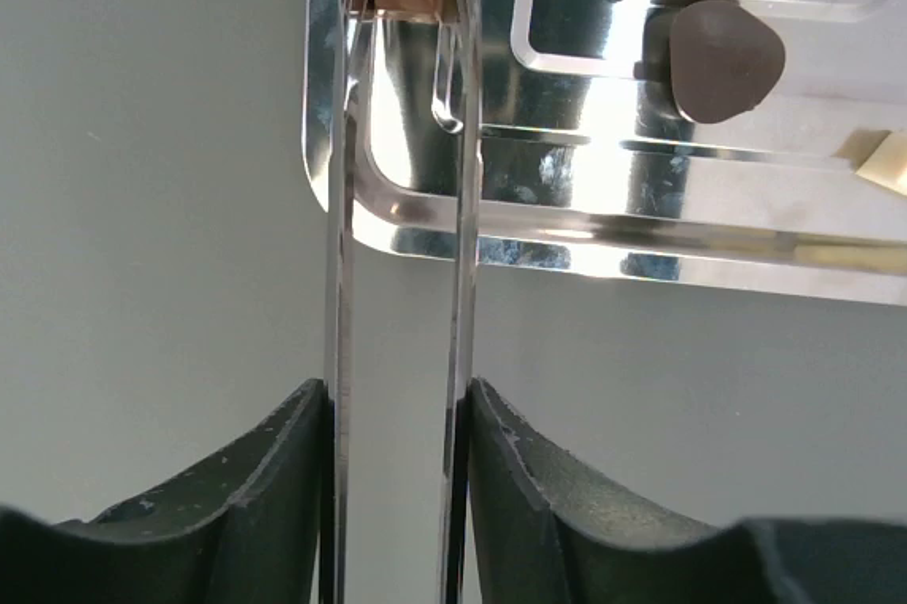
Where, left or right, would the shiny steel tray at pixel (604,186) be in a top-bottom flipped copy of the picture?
right

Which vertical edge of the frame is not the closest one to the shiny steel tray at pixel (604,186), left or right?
left

